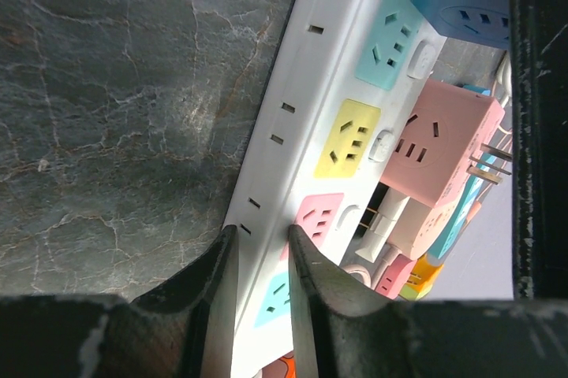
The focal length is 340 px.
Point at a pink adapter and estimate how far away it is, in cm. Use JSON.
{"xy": [457, 114], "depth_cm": 16.3}
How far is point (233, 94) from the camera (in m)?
0.130
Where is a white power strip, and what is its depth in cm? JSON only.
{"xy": [324, 46], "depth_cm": 11.8}
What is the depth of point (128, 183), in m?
0.117
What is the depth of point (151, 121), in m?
0.112
